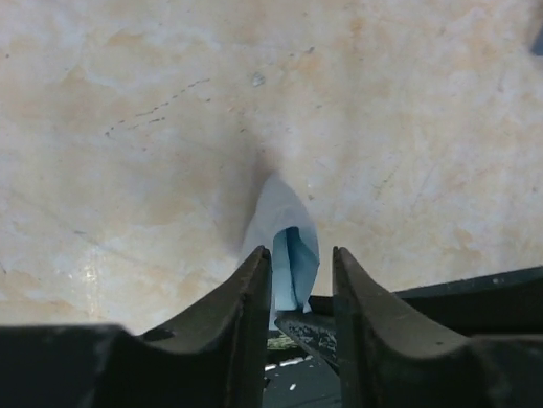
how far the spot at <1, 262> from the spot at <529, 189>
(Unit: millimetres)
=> 443
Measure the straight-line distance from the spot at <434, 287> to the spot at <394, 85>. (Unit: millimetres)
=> 189
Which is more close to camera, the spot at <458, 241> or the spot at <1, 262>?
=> spot at <1, 262>
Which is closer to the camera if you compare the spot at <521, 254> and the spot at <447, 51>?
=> spot at <447, 51>
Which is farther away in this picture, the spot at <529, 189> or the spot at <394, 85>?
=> spot at <529, 189>
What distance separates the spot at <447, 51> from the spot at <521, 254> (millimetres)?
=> 232
